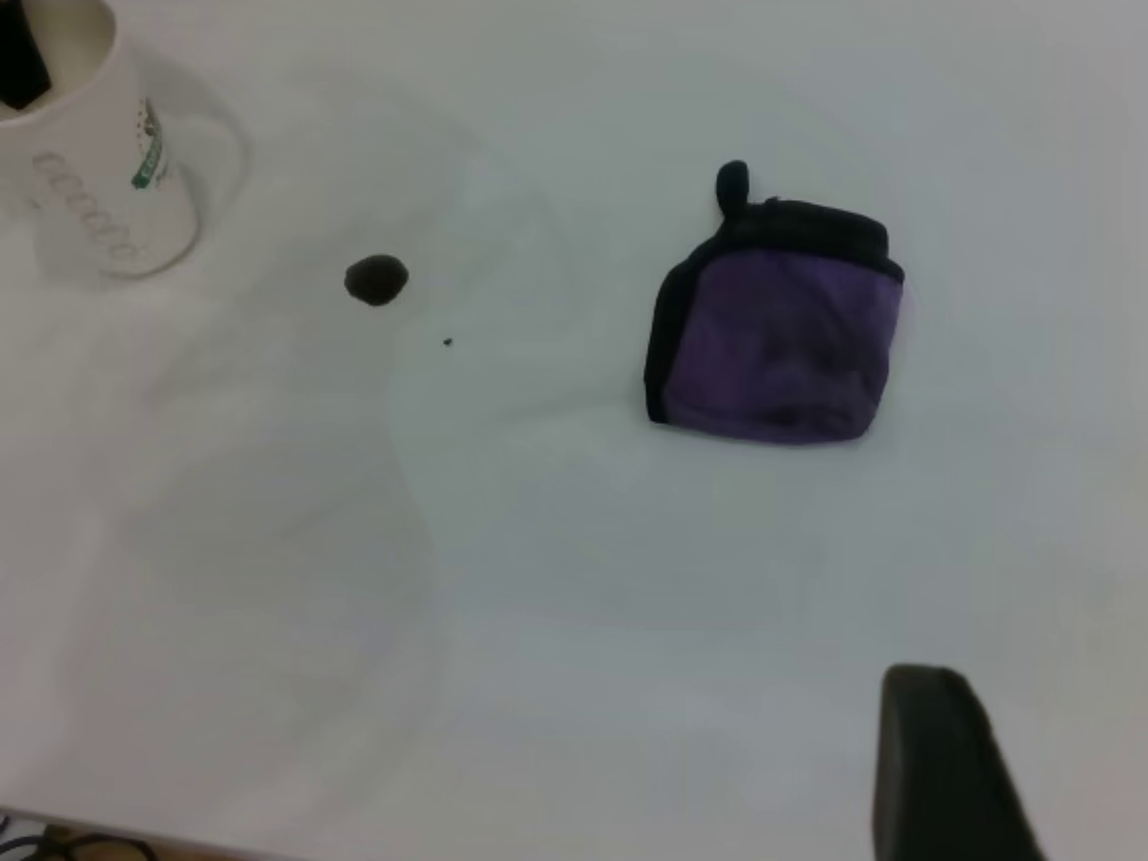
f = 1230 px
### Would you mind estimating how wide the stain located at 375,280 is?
30 millimeters.

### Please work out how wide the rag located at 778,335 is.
111 millimeters.

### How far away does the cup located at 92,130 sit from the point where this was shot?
542 millimeters.

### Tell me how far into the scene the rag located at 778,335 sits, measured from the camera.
559 millimeters.

